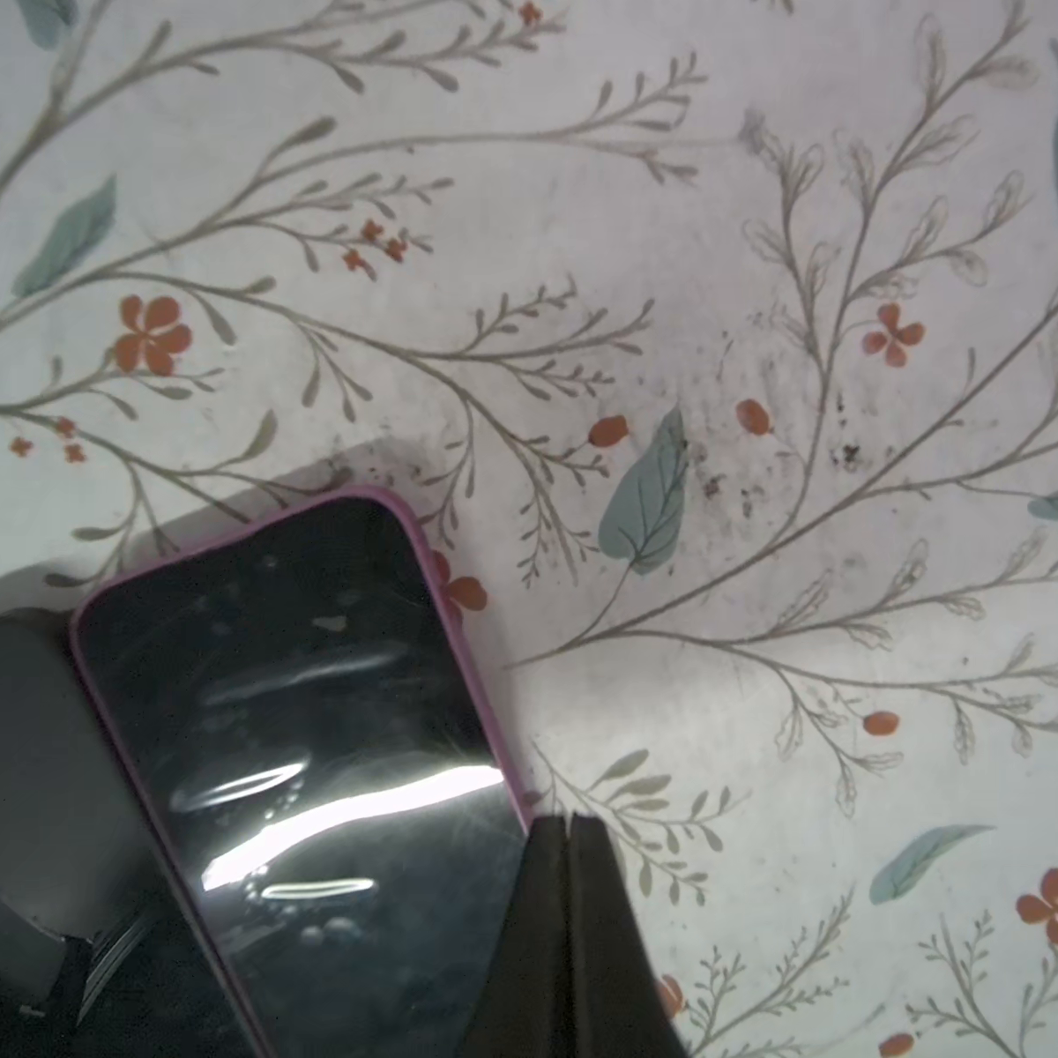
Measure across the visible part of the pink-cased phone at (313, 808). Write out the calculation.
Actual size ≈ 7.3 cm
Edge pixels: (167, 869), (490, 736)
Apparent size = √((490 - 167)² + (869 - 736)²) = 349 px
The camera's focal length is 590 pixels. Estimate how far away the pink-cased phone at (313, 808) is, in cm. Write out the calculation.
Distance from the camera = focal length · actual size / apparent size = 590 · 7.3 / 349 = 12.3 cm
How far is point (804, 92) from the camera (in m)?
0.118
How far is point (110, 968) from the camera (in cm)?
12.5
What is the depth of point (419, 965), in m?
0.129
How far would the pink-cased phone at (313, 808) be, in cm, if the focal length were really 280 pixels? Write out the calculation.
Distance from the camera = focal length · actual size / apparent size = 280 · 7.3 / 349 = 5.9 cm
